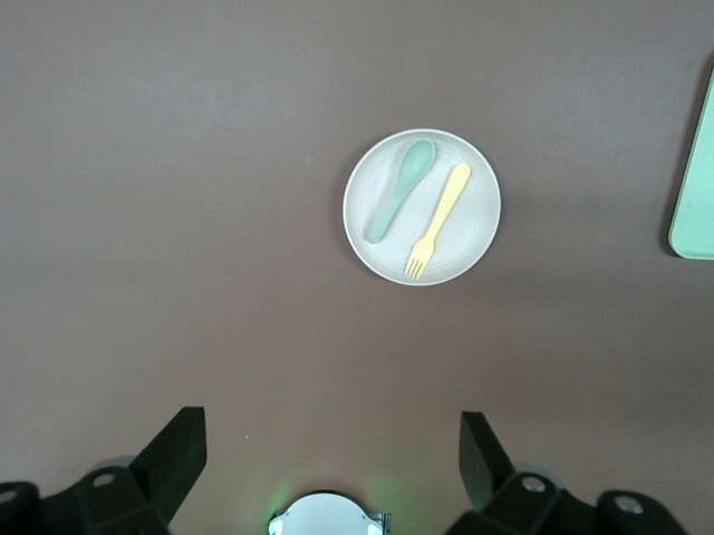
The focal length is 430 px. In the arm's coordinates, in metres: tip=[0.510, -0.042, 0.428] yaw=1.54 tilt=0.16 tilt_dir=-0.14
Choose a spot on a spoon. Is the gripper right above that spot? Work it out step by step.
Spoon: at (420, 155)
Where the gripper would land: (357, 241)
Gap right in the picture ≈ 0.081 m
Gap up in the picture ≈ 0.108 m
Picture right, in the arm's axes = (cos(yaw), sin(yaw)) = (cos(1.54), sin(1.54)) = (0.031, 1.000)
Picture up, in the arm's axes = (-sin(yaw), cos(yaw)) = (-1.000, 0.031)
Move = gap right × picture right + gap up × picture up = 0.081 × (0.031, 1.000) + 0.108 × (-1.000, 0.031) = (-0.105, 0.084) m
New position = tip + move = (0.510, -0.042) + (-0.105, 0.084) = (0.405, 0.042) m
Length of the move = √((-0.105)² + 0.084²) = 0.134 m
Lined up (within 0.02 m)? 0.134 ≥ 0.02, so no
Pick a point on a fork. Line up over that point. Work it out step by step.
Fork: at (422, 251)
Where the gripper would land: (357, 241)
Gap right in the picture ≈ 0.086 m
Gap up in the picture ≈ -0.016 m
Picture right, in the arm's axes = (cos(yaw), sin(yaw)) = (cos(1.54), sin(1.54)) = (0.031, 1.000)
Picture up, in the arm's axes = (-sin(yaw), cos(yaw)) = (-1.000, 0.031)
Move = gap right × picture right + gap up × picture up = 0.086 × (0.031, 1.000) + (-0.016) × (-1.000, 0.031) = (0.019, 0.086) m
New position = tip + move = (0.510, -0.042) + (0.019, 0.086) = (0.529, 0.044) m
Length of the move = √(0.019² + 0.086²) = 0.088 m
Lined up before the move (within 0.02 m)? 0.088 ≥ 0.02, so no
